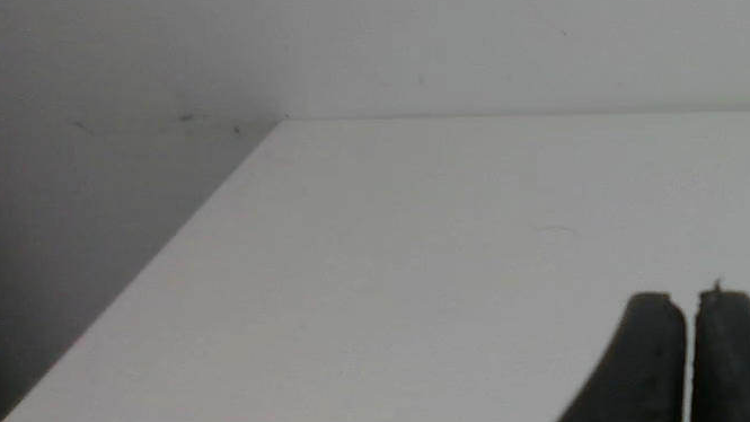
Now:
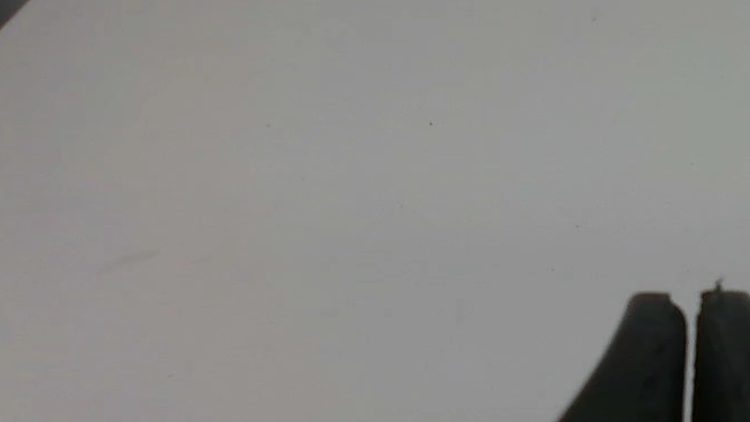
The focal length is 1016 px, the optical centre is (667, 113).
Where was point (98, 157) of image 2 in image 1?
out of view
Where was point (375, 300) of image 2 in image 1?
out of view
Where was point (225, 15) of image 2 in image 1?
[251, 361]
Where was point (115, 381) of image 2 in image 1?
out of view
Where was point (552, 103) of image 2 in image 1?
out of view
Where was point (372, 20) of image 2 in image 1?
[391, 362]
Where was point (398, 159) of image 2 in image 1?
out of view
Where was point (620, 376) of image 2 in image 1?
on the gripper
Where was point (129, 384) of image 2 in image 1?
out of view
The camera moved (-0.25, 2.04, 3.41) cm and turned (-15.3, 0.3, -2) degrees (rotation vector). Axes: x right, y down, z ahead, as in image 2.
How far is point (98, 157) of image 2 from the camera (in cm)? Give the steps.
Same point in image 1: out of view, so can't triangulate
Depth ≈ 34.6 cm
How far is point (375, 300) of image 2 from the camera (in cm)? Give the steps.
Same point in image 1: out of view, so can't triangulate
Depth ≈ 29.6 cm
